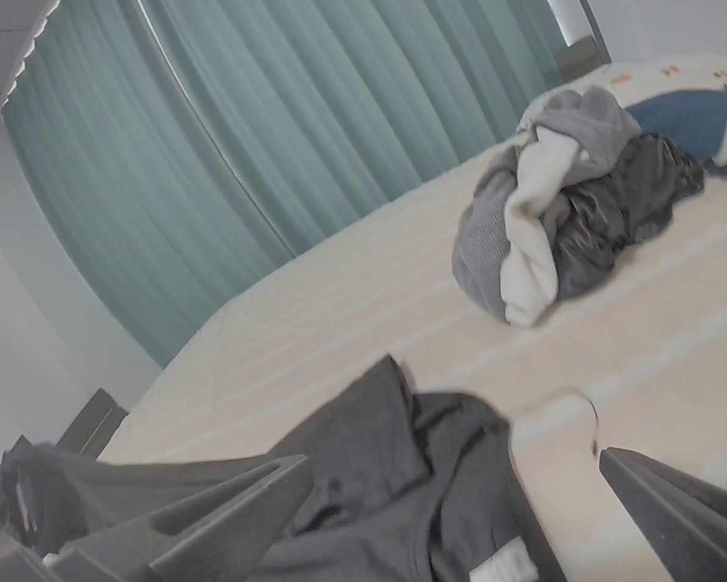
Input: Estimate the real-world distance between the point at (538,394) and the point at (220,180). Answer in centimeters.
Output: about 181.7cm
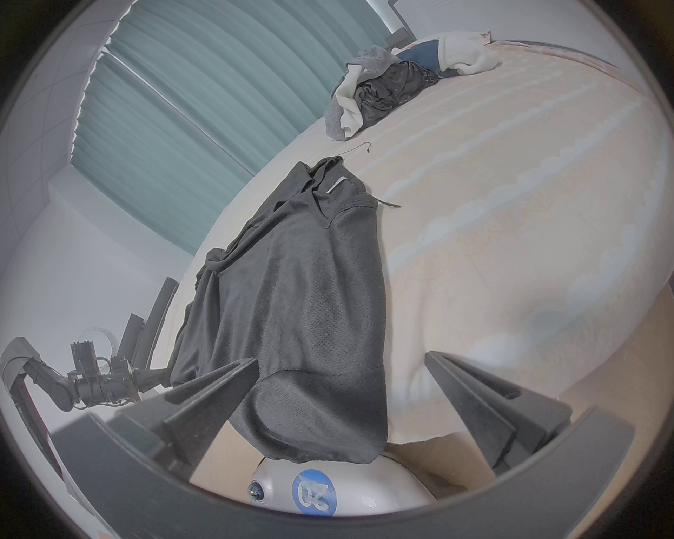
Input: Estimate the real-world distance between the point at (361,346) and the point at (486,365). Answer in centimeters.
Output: about 6.4cm
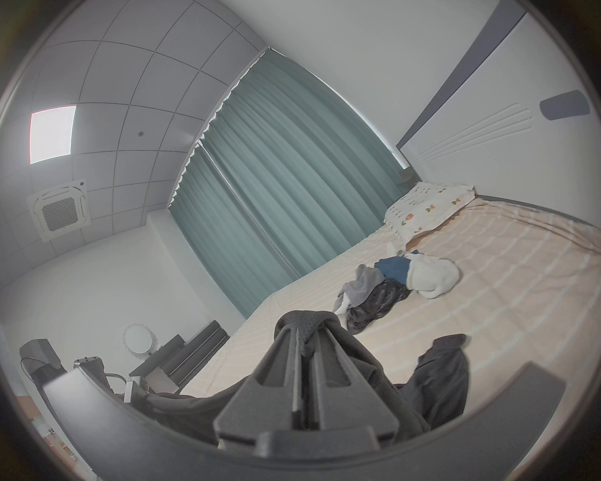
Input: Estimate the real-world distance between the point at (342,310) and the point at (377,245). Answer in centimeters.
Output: about 64.2cm
